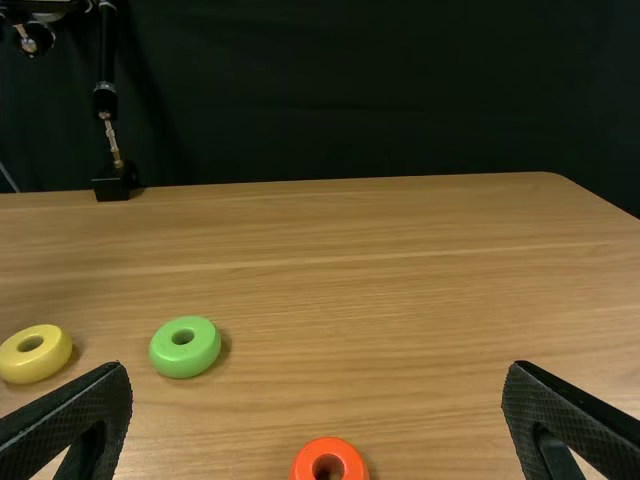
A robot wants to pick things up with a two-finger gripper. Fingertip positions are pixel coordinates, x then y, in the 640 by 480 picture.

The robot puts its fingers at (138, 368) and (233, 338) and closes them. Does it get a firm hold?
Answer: Yes

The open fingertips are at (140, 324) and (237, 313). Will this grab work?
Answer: No

